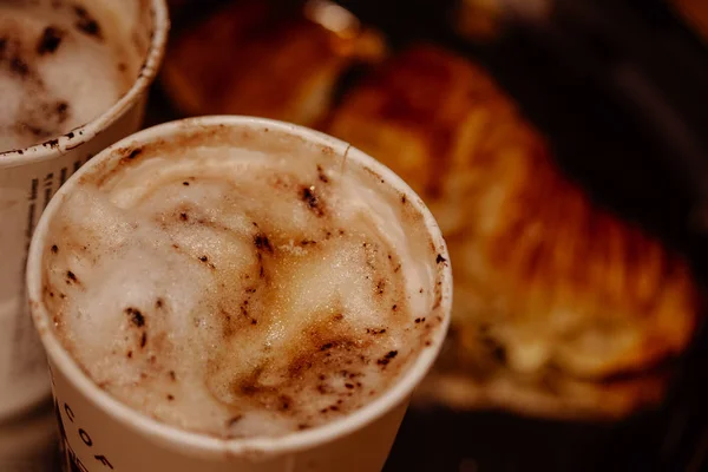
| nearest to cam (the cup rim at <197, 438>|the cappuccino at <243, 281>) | the cup rim |
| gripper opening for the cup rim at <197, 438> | 0.07 metres |
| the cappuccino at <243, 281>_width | 0.08 metres |
